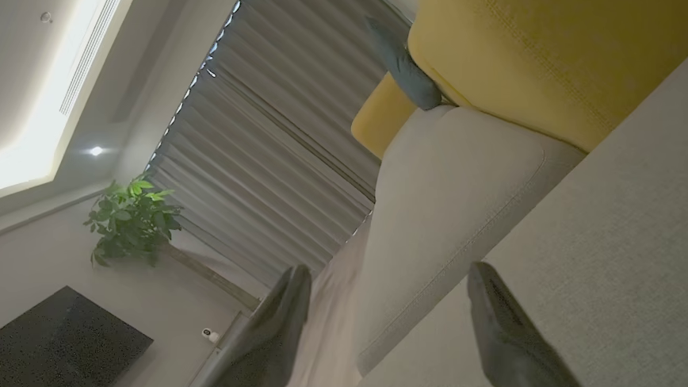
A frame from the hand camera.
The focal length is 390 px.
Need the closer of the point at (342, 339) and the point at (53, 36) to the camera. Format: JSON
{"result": "point at (342, 339)"}
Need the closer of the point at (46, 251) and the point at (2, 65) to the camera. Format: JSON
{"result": "point at (2, 65)"}
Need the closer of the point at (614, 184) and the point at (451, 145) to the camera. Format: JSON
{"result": "point at (614, 184)"}
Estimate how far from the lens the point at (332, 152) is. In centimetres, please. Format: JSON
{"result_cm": 394}
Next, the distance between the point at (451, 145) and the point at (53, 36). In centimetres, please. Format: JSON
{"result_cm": 301}
